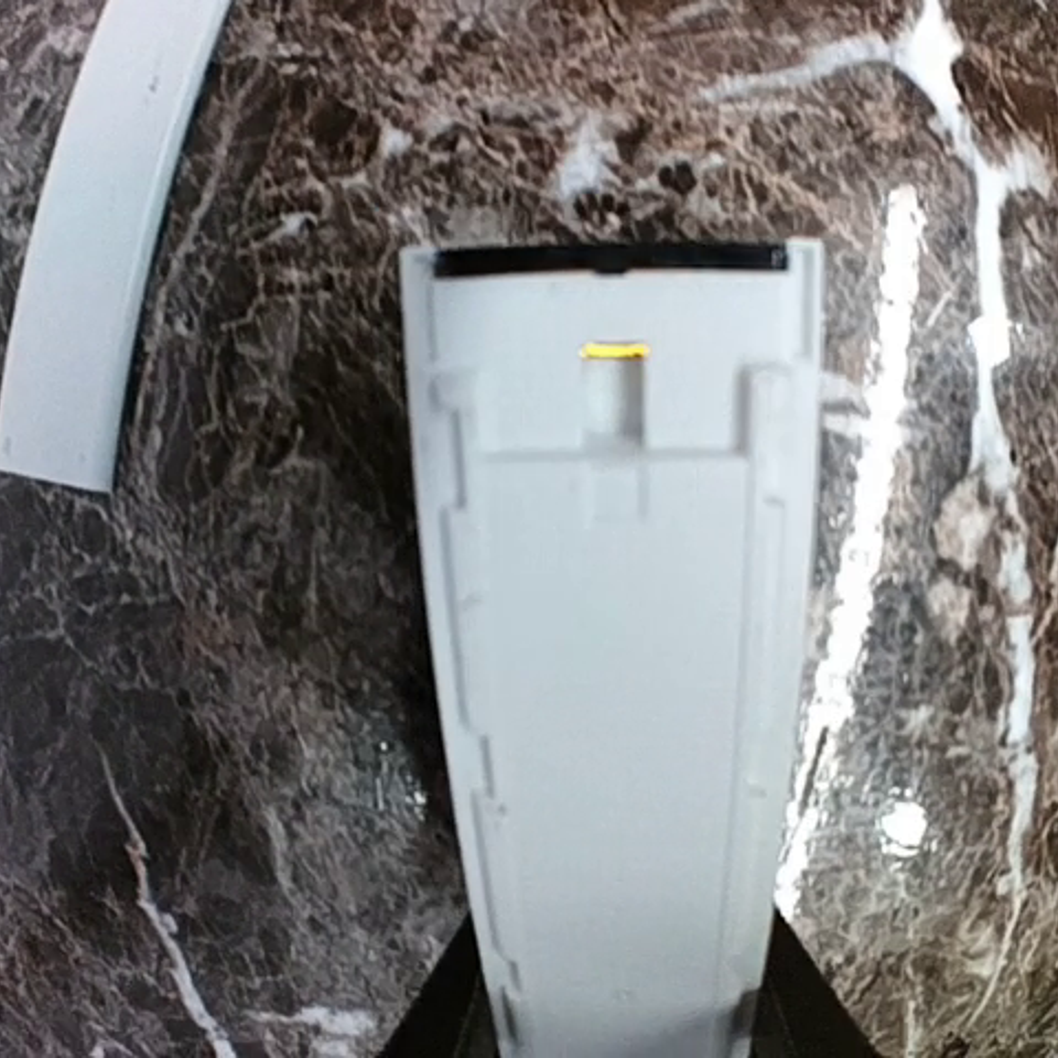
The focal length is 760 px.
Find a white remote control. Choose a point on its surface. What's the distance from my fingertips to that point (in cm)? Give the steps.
Where the fingertips would meet: at (625, 932), depth: about 9.2 cm
White remote control: at (616, 662), depth: about 5.4 cm
Ahead = object depth - fingertip depth = 5.4 - 9.2 = -3.8 cm
Right of the fingertips: about -0.2 cm
Down from the fingertips: about -4.5 cm
Distance = sqrt(ahead^2 + right^2 + down^2) = sqrt((-3.8)^2 + (-0.2)^2 + (-4.5)^2) = 5.9 cm
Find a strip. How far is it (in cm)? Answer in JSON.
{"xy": [109, 243], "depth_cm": 10.3}
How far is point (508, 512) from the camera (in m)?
0.051
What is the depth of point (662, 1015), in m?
0.067
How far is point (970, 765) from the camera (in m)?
0.121
